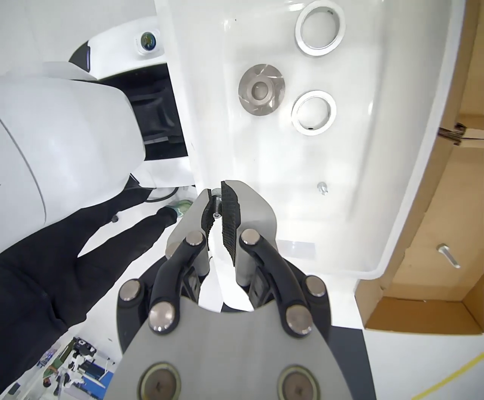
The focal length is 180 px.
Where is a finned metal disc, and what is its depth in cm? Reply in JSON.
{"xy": [262, 94], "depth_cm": 20.5}
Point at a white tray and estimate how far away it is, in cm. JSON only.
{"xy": [359, 151], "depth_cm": 22.1}
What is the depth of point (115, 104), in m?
0.291
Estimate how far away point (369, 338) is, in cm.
152.6
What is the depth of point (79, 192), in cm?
25.6
